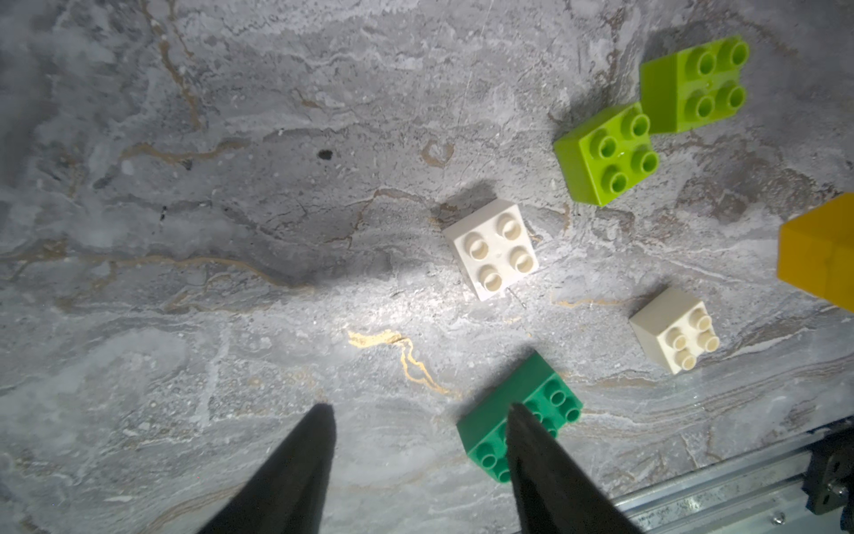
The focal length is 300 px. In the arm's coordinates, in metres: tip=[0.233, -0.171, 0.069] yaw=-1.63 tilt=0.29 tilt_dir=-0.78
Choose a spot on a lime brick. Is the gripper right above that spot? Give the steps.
Lime brick: pixel (606, 154)
Going straight down, the gripper lands at: (398, 328)
Error right in the picture ≈ 0.088 m
Error up in the picture ≈ 0.079 m
Picture right, in the arm's axes = (cos(yaw), sin(yaw)) = (cos(-1.63), sin(-1.63)) = (-0.059, -0.998)
Picture up, in the arm's axes = (-sin(yaw), cos(yaw)) = (0.998, -0.059)
Move = error right × picture right + error up × picture up = 0.088 × (-0.059, -0.998) + 0.079 × (0.998, -0.059) = (0.074, -0.092) m
New position = tip + move = (0.233, -0.171) + (0.074, -0.092) = (0.307, -0.263) m
Length of the move = √(0.074² + (-0.092)²) = 0.118 m
Lined up (within 0.02 m)? 0.118 ≥ 0.02, so no
